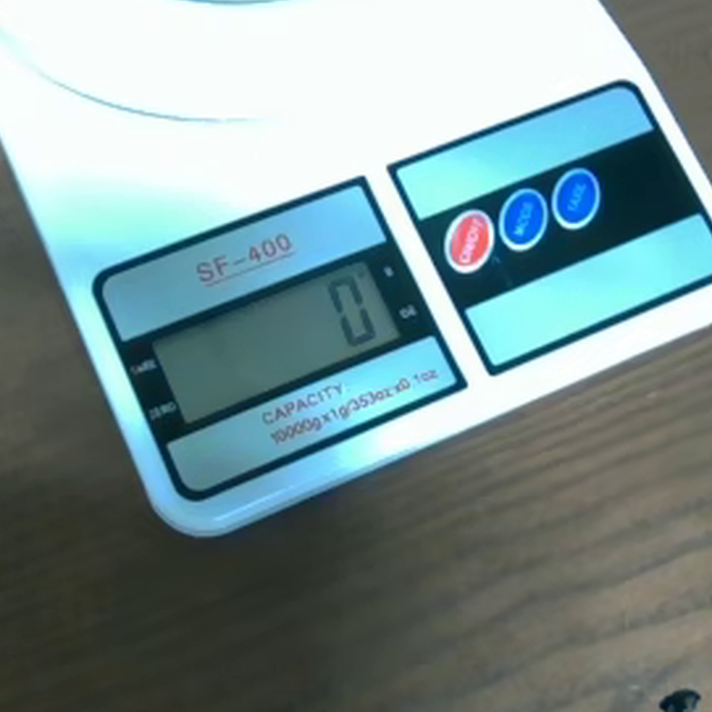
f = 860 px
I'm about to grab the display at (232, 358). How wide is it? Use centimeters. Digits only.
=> 1.9
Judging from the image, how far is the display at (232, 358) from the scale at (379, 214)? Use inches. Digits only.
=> 1.9
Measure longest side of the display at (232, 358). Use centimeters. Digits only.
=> 5.1
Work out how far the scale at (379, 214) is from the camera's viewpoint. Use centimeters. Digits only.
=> 19.7
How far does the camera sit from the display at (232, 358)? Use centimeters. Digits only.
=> 18.7
